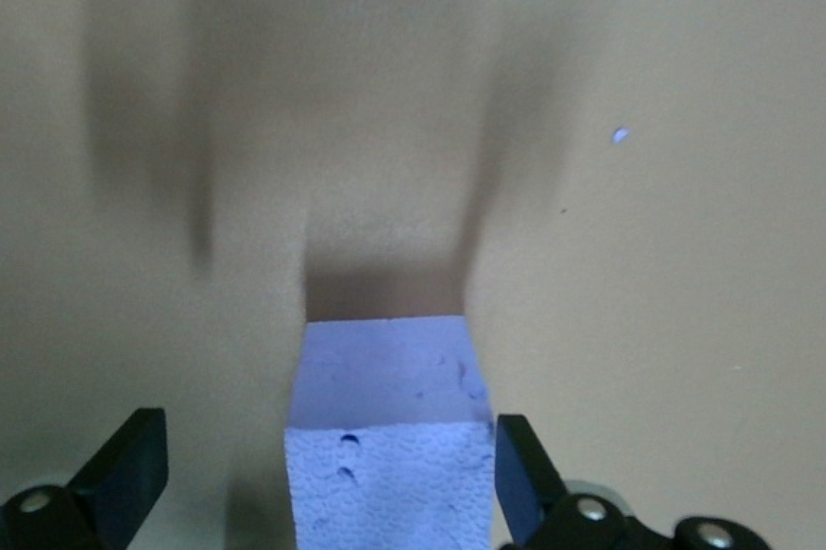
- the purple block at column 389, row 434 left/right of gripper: Right
